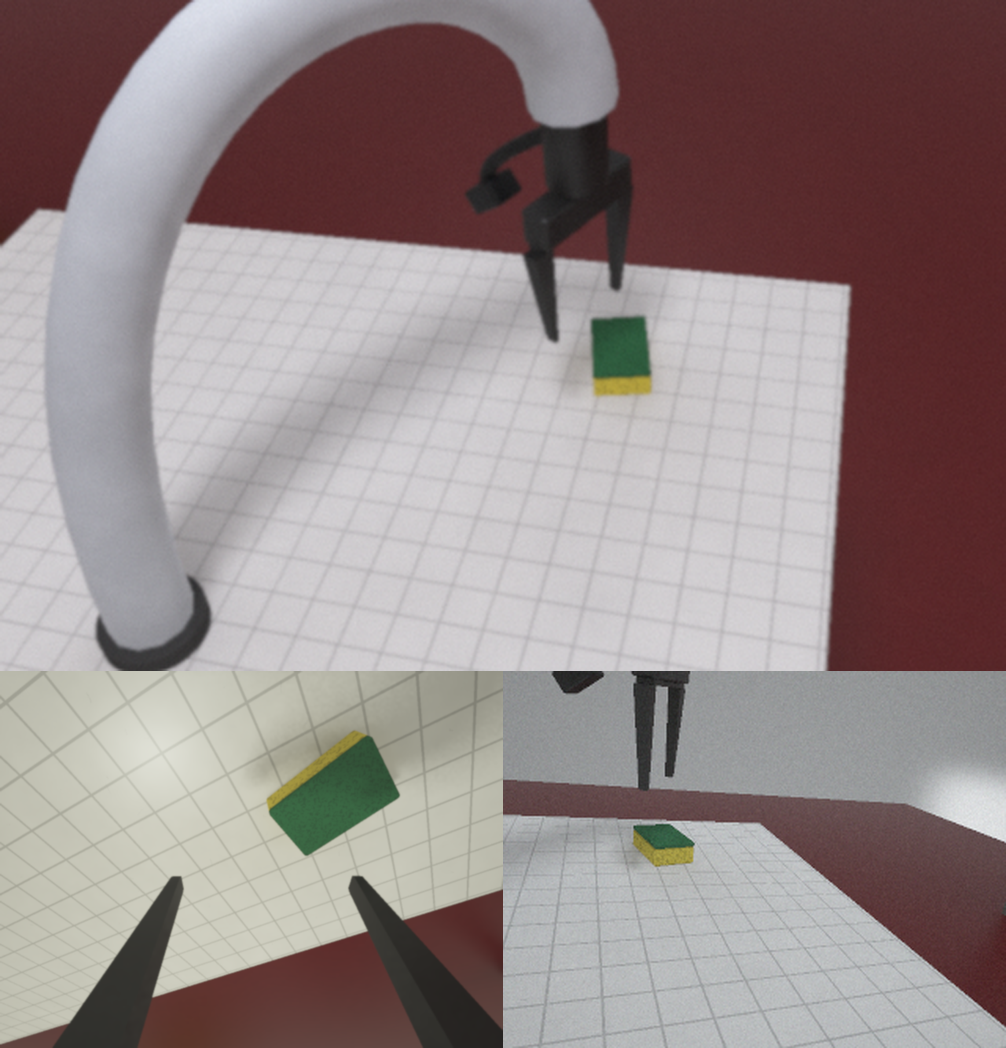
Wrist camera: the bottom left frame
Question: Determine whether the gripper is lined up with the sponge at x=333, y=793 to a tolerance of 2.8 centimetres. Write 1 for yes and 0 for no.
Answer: 0

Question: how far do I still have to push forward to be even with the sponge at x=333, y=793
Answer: About 8.1 centimetres.

